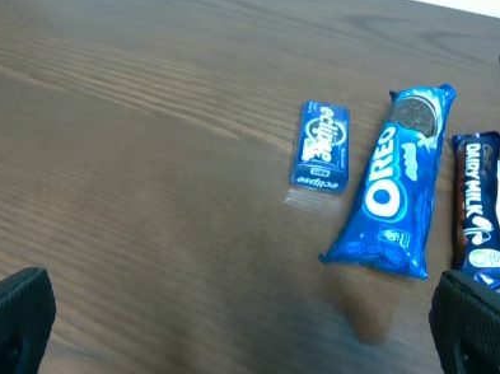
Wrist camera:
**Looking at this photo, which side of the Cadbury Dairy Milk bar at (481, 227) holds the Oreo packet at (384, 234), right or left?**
left

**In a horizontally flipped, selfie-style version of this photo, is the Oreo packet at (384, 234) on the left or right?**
left

